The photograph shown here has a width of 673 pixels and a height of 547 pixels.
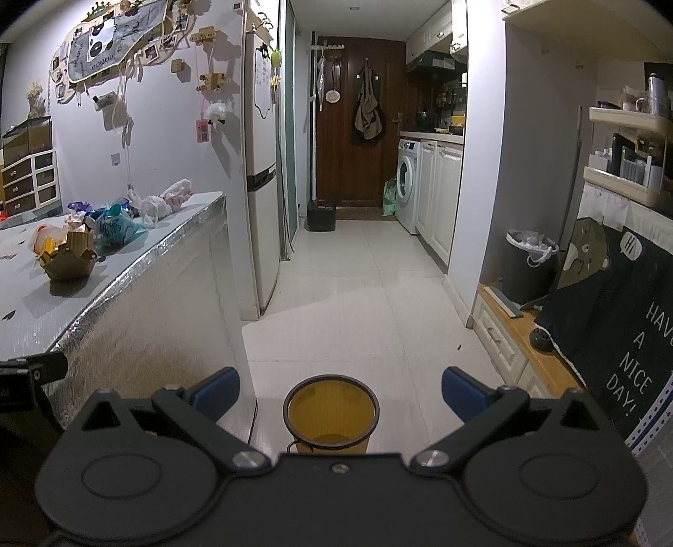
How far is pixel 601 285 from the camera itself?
2.355 feet

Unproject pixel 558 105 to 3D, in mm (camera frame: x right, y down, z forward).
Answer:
(950, -827, 960)

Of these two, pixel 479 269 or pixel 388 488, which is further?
pixel 479 269

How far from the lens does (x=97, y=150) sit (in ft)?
3.496

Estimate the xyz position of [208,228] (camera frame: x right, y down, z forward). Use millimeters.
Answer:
(-293, -137, 622)

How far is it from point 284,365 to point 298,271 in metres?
0.903

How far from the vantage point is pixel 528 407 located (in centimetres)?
7.8

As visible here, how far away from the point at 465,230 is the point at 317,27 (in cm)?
247.7

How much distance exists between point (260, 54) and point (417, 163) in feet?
5.487

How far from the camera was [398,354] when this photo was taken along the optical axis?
4.483 ft

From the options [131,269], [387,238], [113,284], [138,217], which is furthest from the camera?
[387,238]

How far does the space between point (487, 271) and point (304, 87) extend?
2.457 m

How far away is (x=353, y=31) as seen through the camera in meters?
2.342

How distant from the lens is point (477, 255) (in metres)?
1.430

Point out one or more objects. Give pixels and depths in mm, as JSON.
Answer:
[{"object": "dark wooden door", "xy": [358, 126], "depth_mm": 2970}, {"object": "white liner", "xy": [539, 248], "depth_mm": 1107}, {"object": "washing machine", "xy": [408, 185], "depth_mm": 2648}, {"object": "yellow waste bin", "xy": [331, 417], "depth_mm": 940}, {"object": "fridge", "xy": [263, 168], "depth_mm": 1393}, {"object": "tiled floor", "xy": [379, 295], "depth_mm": 1817}]

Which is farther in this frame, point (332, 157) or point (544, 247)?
point (332, 157)

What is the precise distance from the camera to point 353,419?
2.987 feet

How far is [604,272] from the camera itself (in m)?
0.706
